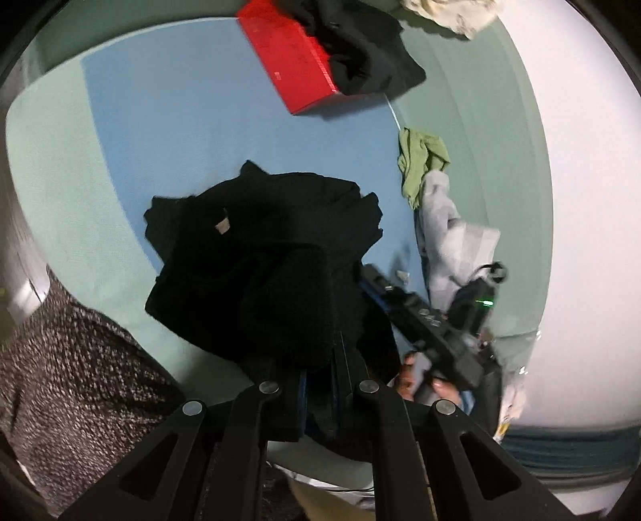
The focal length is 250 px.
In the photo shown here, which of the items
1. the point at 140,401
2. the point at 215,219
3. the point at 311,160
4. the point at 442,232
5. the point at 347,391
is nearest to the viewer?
the point at 347,391

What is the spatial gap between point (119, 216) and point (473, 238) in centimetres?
59.8

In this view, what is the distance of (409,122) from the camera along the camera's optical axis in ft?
1.712

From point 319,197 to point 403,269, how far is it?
28.0 cm

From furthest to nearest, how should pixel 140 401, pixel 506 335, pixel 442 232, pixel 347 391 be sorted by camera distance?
pixel 506 335 → pixel 442 232 → pixel 140 401 → pixel 347 391

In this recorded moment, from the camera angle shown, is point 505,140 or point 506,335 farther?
point 506,335

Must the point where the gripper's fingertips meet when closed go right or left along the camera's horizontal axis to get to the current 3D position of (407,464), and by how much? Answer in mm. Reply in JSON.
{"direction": "right", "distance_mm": 21}

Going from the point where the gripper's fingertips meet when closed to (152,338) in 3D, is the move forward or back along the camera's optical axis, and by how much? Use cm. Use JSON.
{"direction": "forward", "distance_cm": 5.1}

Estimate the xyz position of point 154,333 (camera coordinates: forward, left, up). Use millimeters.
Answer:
(182, 151, -60)

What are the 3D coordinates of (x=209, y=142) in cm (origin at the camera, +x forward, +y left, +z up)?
(21.6, 11.5, 13.2)

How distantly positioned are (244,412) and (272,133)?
0.984ft

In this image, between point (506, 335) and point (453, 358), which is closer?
point (453, 358)

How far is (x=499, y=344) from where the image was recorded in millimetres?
732

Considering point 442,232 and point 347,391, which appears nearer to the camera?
point 347,391

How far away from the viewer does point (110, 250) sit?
0.505 feet

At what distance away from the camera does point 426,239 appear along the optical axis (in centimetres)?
50.7

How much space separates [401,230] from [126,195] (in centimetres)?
47.9

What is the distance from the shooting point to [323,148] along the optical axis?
1.095 feet

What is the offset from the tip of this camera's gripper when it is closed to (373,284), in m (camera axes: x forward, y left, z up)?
(0.104, -0.053, 0.019)

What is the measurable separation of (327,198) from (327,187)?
1.7cm

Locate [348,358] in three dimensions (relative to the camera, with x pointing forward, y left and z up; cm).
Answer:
(9.2, -1.2, -3.6)

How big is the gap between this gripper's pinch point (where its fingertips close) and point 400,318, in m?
0.096

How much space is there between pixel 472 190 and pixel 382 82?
441mm

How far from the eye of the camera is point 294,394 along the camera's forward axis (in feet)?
0.245

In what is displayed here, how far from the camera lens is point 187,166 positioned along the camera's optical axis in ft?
0.664

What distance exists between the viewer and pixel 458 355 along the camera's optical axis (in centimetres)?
16.6

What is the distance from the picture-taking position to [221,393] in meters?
0.226
